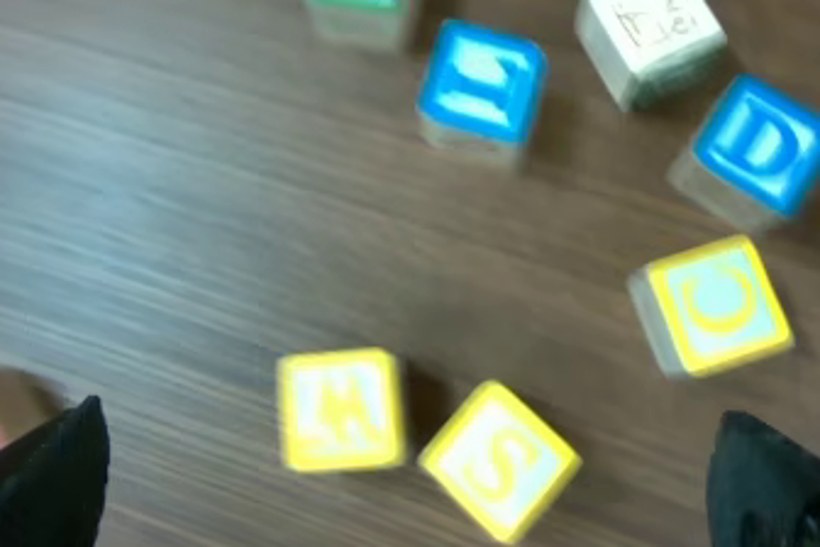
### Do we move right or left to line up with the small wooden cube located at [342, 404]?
left

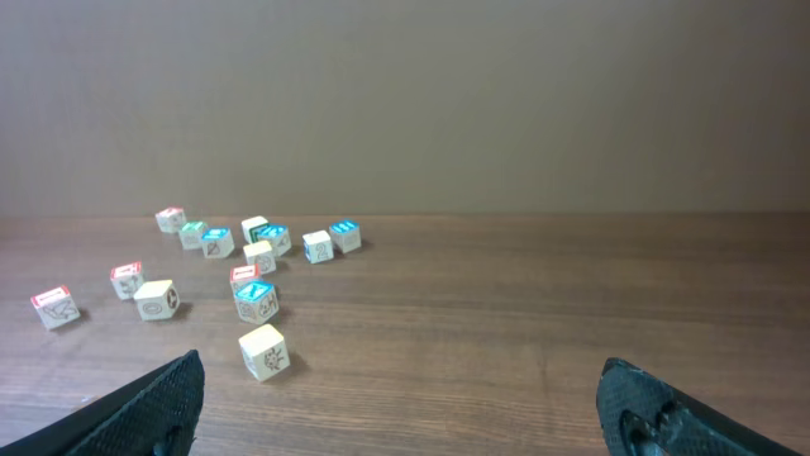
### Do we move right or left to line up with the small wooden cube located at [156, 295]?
left

